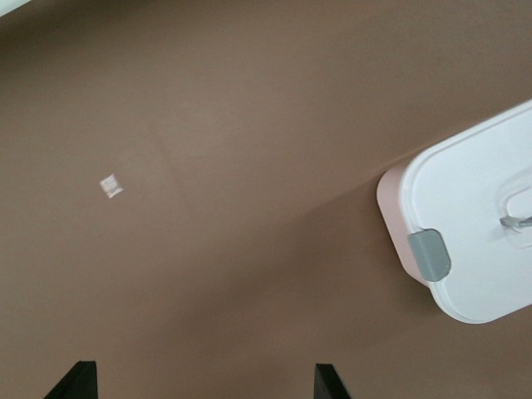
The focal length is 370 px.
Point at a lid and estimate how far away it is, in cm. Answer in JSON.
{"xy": [465, 192], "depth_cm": 44.4}
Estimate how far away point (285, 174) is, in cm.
57.6
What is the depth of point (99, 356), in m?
0.600
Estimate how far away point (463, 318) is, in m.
0.467
